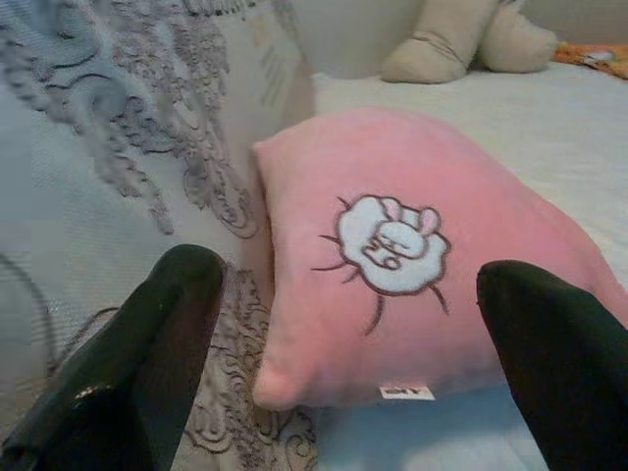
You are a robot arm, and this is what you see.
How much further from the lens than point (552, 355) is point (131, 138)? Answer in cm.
16.2 cm
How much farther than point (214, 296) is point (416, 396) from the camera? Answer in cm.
14.3 cm
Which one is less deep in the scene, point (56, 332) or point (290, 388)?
point (56, 332)
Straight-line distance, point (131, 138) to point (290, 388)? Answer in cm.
17.5 cm
